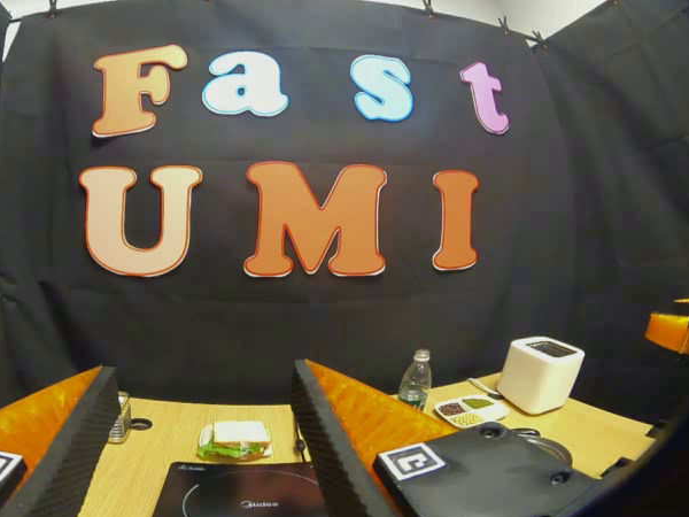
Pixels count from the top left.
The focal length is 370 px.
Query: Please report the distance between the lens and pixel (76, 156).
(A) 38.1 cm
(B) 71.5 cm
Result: (B)
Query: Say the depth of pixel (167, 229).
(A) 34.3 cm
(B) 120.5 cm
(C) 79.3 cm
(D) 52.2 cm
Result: (C)
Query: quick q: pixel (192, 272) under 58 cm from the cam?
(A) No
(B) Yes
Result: (A)
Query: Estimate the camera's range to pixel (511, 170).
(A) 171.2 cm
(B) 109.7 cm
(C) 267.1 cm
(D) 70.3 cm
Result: (B)
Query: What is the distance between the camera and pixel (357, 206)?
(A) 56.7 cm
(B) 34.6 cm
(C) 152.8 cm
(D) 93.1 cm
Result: (D)
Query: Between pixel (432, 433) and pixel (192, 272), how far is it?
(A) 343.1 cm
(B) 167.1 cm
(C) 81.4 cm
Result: (C)
